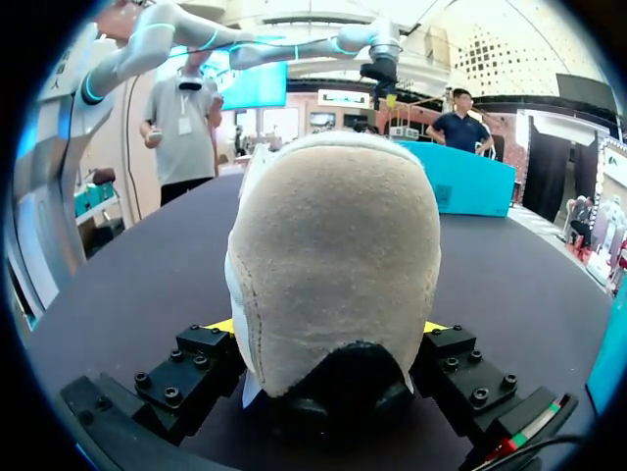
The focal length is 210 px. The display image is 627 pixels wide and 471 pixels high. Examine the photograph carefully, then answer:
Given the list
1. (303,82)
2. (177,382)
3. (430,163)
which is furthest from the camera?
(303,82)

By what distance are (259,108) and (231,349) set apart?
161.8 cm

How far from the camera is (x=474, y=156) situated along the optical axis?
12.80 inches

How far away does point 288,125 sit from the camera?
5.126 meters

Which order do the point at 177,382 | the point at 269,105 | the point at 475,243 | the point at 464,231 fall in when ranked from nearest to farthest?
the point at 177,382 < the point at 475,243 < the point at 464,231 < the point at 269,105

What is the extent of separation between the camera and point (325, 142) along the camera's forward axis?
55 millimetres

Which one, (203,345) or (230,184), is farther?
(230,184)

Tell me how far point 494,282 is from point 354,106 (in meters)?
6.684

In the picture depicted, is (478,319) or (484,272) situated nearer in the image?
(478,319)

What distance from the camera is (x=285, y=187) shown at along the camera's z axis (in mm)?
54

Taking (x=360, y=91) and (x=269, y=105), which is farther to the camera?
(x=360, y=91)

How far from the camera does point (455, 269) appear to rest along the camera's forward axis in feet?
0.673

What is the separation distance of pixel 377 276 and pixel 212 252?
23.5cm

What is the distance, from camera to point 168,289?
0.160 metres

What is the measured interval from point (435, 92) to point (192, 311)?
735.8 centimetres

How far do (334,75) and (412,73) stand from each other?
242.5 cm

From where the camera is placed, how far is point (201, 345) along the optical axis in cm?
6.2

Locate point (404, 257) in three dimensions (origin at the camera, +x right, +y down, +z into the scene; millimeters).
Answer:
(22, 5, 56)

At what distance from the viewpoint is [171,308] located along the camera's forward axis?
139 millimetres

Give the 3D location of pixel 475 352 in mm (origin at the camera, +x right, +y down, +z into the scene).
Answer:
(59, 44, 58)

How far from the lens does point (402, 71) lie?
4321 millimetres

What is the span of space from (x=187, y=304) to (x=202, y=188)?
0.588 m

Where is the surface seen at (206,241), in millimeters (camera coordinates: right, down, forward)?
(-169, 1, 255)
